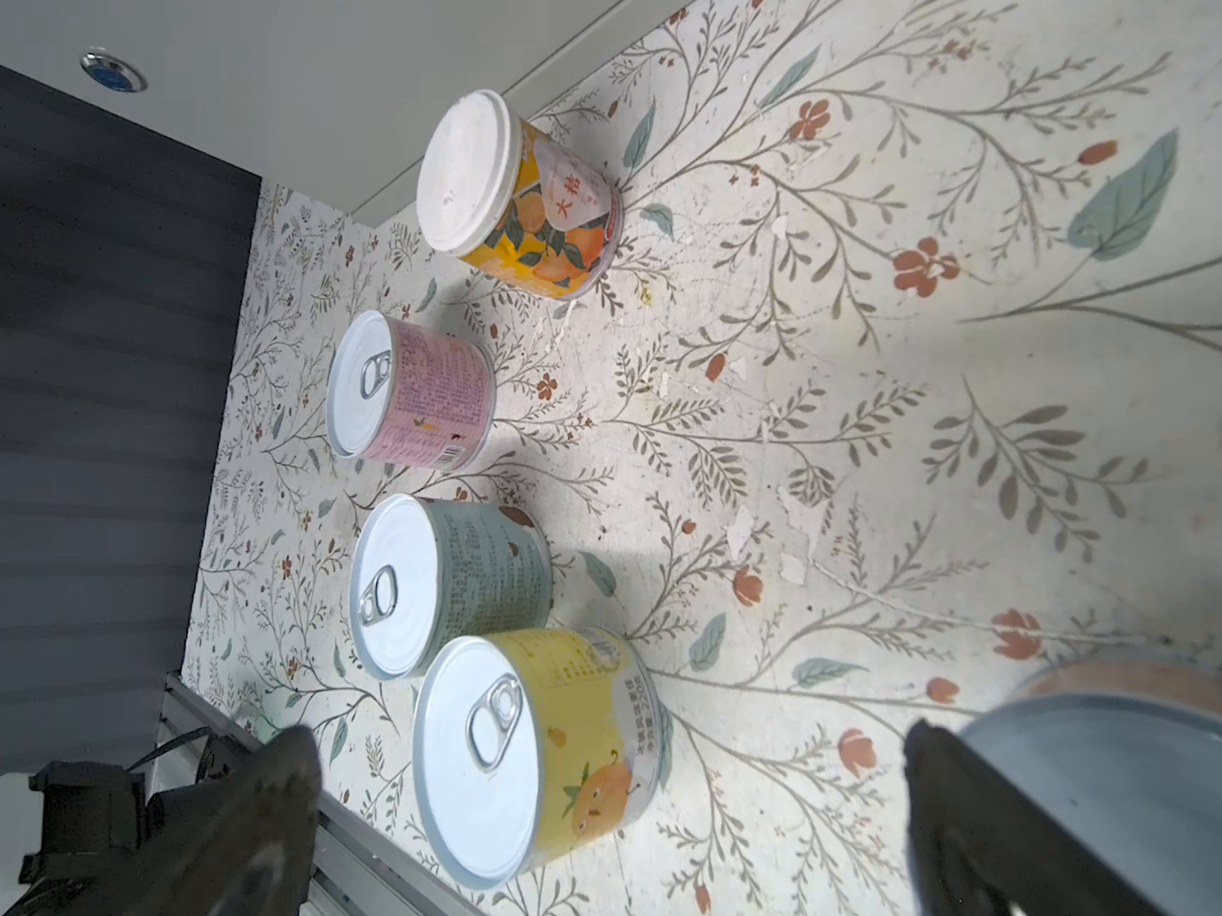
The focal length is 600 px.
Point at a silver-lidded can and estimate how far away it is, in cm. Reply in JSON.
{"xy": [449, 561], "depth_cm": 24.4}
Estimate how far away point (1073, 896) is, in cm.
6.1
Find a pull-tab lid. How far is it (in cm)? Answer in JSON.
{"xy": [396, 569], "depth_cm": 26.5}
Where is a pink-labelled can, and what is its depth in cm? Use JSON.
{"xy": [408, 376], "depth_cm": 29.8}
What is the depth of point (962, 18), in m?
0.195
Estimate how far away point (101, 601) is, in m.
0.633
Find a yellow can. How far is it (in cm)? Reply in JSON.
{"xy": [538, 731], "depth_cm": 18.9}
